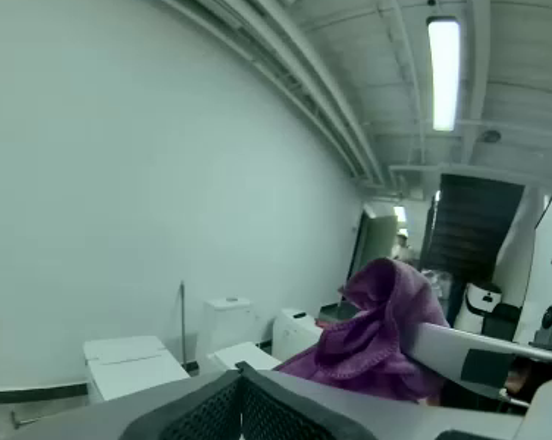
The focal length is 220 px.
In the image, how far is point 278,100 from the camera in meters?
2.073

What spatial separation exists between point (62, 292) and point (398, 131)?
145.72 inches

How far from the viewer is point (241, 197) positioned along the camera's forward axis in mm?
1826

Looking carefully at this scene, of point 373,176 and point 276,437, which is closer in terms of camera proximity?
point 276,437

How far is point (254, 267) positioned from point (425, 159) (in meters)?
2.900

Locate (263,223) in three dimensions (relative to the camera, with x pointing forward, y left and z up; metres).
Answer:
(2.082, 0.114, -0.033)

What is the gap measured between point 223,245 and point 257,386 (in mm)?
1694

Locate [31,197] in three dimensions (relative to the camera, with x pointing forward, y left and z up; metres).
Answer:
(0.683, 1.135, 0.167)

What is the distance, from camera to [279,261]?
2.362m

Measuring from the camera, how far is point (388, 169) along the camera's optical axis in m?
3.576

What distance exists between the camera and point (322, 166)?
9.569ft

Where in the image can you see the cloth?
(382,324)

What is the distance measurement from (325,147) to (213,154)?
181.3 centimetres

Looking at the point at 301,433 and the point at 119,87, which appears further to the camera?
the point at 119,87

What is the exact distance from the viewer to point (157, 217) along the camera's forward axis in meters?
1.255

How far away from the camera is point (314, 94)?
1941 millimetres

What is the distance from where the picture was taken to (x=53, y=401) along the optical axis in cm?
60.7

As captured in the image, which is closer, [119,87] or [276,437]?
[276,437]
